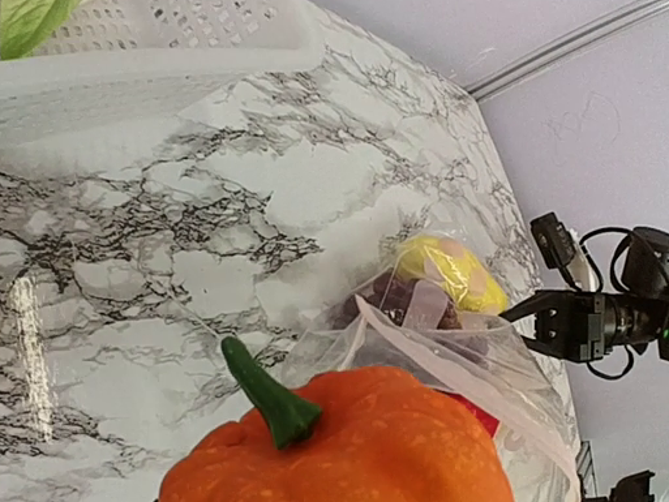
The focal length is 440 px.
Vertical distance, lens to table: 21.7 centimeters
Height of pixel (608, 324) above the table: 14.8 centimeters
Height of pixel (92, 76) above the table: 10.5 centimeters
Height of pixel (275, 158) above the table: 0.0 centimeters
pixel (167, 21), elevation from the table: 2.8 centimeters
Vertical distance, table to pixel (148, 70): 10.5 centimeters
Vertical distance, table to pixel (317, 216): 0.0 centimeters
